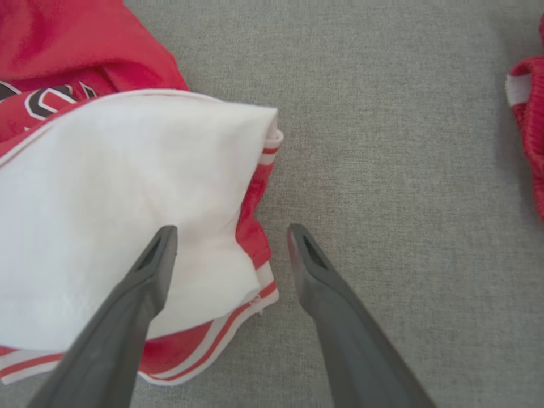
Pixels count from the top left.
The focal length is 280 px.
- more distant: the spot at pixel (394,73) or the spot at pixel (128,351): the spot at pixel (394,73)
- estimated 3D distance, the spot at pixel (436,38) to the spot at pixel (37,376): 28.3 cm
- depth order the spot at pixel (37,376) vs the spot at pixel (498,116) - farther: the spot at pixel (498,116)
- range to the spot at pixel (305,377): 12.0 cm
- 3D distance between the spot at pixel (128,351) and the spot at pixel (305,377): 8.6 cm
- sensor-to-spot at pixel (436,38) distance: 16.7 cm
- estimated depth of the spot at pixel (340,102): 15.4 cm
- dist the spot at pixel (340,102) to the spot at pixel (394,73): 3.6 cm
